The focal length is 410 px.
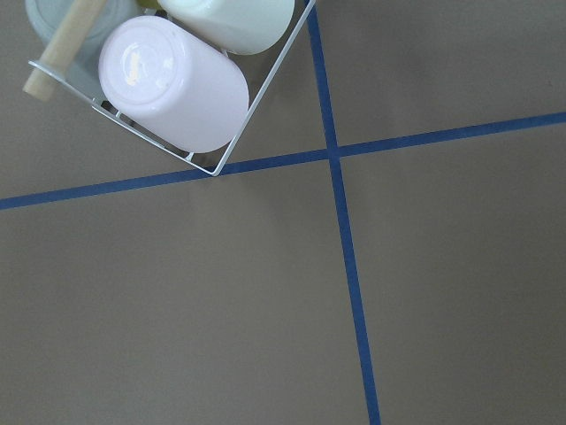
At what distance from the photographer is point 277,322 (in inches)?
14.80

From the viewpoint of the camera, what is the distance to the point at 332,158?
1.246ft

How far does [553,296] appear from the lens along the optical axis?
36.5 cm

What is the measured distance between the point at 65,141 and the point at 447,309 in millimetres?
389

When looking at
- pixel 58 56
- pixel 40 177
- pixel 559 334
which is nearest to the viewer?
pixel 58 56

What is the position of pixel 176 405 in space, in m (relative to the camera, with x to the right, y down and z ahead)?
(-0.098, 0.175, 0.377)

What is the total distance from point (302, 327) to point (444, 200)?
17.3 cm

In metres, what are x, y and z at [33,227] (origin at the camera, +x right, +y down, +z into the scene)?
(-0.238, 0.012, 0.391)

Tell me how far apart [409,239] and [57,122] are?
0.349 m

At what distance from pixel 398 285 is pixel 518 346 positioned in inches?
4.65

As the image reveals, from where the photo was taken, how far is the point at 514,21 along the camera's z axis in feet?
1.238

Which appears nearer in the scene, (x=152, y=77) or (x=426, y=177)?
(x=152, y=77)

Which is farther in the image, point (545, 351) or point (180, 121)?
point (545, 351)

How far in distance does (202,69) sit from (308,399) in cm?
29.3

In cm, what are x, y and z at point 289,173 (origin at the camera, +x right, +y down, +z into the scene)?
(0.6, -3.8, 38.1)

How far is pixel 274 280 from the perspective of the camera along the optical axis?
0.378 metres

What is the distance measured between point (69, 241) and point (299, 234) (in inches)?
8.55

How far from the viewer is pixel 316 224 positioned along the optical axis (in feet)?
1.240

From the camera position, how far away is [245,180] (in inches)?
15.08

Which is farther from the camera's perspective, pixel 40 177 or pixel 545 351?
pixel 40 177

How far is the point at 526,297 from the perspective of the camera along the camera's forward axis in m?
0.366

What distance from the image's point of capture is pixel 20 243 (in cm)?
39.1

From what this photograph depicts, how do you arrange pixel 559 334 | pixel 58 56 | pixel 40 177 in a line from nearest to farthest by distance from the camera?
1. pixel 58 56
2. pixel 559 334
3. pixel 40 177
